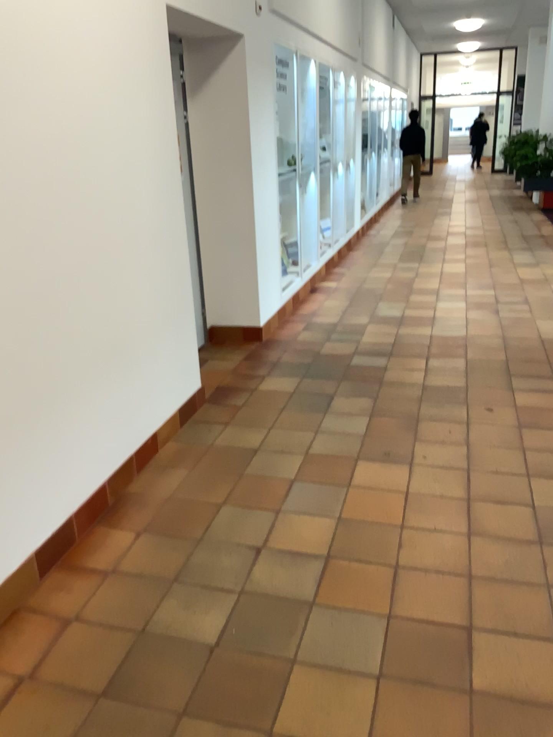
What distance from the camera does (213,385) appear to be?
3887 millimetres

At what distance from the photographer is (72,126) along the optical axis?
2285 millimetres

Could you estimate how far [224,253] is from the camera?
459 cm

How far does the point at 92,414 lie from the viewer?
8.32ft

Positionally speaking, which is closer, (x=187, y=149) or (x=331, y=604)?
(x=331, y=604)

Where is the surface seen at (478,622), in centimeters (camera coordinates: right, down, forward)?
(64, 83, 195)

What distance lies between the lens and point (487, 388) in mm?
3635

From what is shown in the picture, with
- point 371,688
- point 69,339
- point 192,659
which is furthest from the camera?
point 69,339

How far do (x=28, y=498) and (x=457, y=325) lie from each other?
3.57 meters

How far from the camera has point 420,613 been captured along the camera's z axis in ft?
6.54

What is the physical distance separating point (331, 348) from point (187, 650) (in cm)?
285

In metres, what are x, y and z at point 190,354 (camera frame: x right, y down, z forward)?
(-0.49, -0.04, 3.57)

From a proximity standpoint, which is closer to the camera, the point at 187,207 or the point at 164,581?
the point at 164,581

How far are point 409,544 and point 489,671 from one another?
1.98ft

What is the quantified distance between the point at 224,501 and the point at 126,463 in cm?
52

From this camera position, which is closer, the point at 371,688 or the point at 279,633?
the point at 371,688

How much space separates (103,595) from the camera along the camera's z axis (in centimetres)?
213

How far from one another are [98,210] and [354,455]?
1612 millimetres

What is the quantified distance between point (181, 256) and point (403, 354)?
1737 mm

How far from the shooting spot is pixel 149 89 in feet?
9.41

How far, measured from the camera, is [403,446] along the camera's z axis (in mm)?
3047

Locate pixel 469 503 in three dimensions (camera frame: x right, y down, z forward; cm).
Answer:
(80, 59, 255)

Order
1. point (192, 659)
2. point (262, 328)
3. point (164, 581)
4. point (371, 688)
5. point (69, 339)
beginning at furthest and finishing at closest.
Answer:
1. point (262, 328)
2. point (69, 339)
3. point (164, 581)
4. point (192, 659)
5. point (371, 688)
